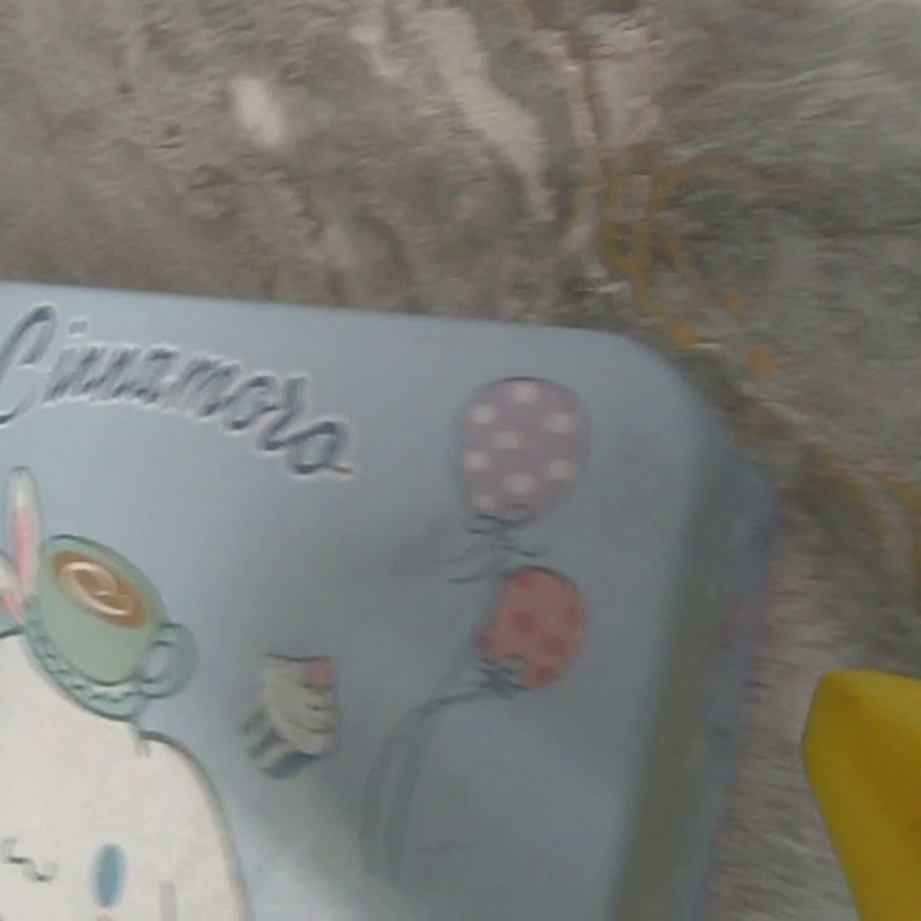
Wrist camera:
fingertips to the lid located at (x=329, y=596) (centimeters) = 2
